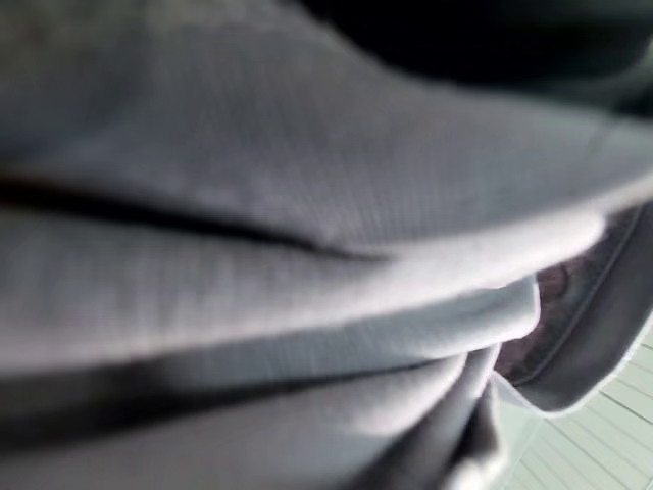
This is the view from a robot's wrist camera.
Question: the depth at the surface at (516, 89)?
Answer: 6.3cm.

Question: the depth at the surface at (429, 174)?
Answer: 4.5cm.

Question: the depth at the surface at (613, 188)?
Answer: 4.9cm.

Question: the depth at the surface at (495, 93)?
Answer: 6.2cm.

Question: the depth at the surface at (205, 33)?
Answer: 3.9cm.

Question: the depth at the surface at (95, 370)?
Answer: 3.8cm.

